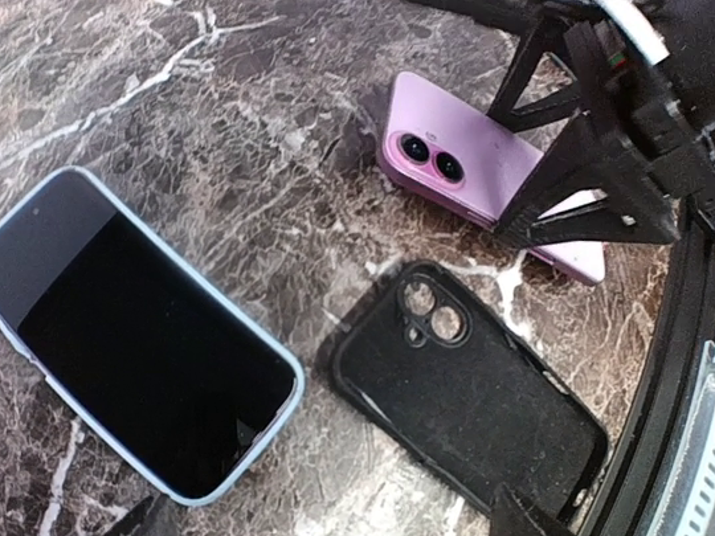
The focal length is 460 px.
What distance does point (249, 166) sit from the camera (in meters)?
0.212

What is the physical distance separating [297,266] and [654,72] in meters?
0.162

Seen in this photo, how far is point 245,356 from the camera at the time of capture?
0.566 feet

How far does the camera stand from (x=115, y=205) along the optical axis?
17.5 cm

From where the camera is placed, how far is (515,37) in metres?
0.309

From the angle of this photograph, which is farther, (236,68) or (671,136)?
(236,68)

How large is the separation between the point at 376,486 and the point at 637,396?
17.2cm

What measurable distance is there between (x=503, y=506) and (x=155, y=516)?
0.240ft

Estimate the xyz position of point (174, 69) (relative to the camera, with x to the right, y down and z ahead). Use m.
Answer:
(-0.099, -0.110, 0.220)

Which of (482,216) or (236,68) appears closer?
(482,216)

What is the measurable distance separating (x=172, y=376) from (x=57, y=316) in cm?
5.5

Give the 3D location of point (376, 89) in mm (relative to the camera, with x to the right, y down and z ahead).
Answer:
(12, -103, 250)

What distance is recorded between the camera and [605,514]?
0.671ft

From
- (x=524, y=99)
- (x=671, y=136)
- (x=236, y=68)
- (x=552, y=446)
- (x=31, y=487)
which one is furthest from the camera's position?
(x=524, y=99)

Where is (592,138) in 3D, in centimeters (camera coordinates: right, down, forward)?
(7.6, -4.2, 12.9)

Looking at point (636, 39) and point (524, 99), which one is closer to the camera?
point (636, 39)

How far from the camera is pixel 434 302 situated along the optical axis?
21.5 centimetres

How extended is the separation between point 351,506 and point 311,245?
0.117 meters

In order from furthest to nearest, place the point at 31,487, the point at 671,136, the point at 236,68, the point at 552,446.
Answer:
the point at 236,68, the point at 552,446, the point at 31,487, the point at 671,136

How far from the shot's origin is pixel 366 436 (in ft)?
0.611

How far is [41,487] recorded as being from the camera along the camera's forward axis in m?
0.140

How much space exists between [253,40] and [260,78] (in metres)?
0.032

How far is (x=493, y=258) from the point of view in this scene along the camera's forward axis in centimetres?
23.3
